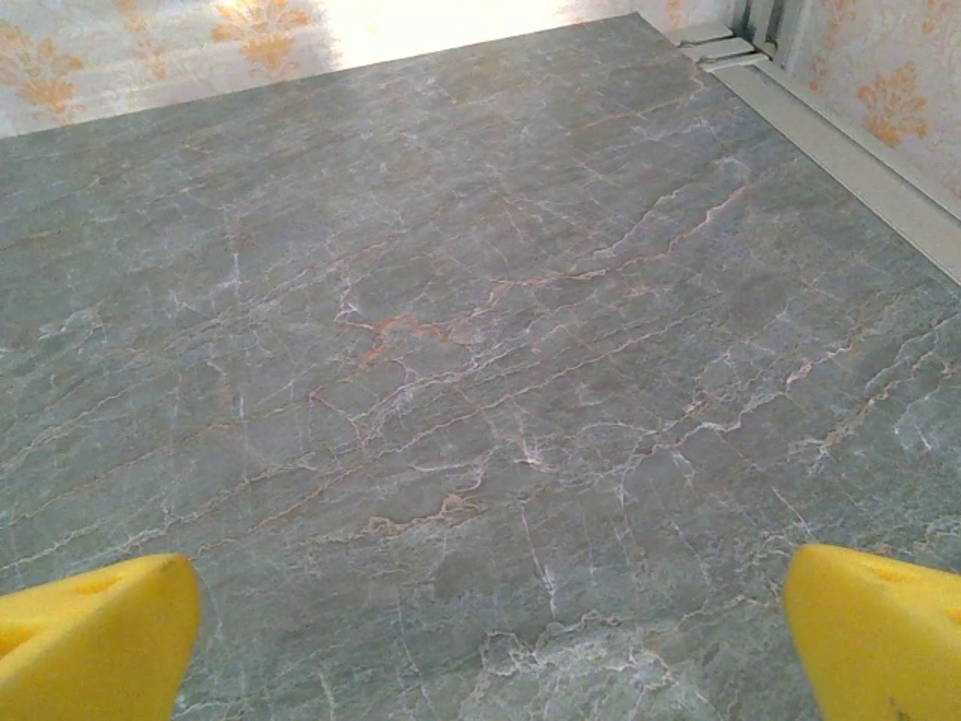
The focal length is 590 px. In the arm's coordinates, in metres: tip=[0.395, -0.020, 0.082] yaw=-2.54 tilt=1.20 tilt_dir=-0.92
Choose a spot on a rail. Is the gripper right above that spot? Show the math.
Rail: at (841, 126)
Where the gripper would land: (521, 687)
Offset right in the picture: about 0.191 m
Offset up in the picture: about 0.282 m
Picture right, in the arm's axes = (cos(yaw), sin(yaw)) = (cos(-2.54), sin(-2.54)) = (-0.824, -0.566)
Picture up, in the arm's axes = (-sin(yaw), cos(yaw)) = (0.566, -0.824)
Move = offset right * picture right + offset up * picture up = 0.191 * (-0.824, -0.566) + 0.282 * (0.566, -0.824) = (0.002, -0.340) m
New position = tip + move = (0.395, -0.020) + (0.002, -0.340) = (0.397, -0.360) m
Distance to move = sqrt(0.002^2 + (-0.340)^2) = 0.340 m
Lined up (within 0.02 m)? 0.340 >= 0.02, so no
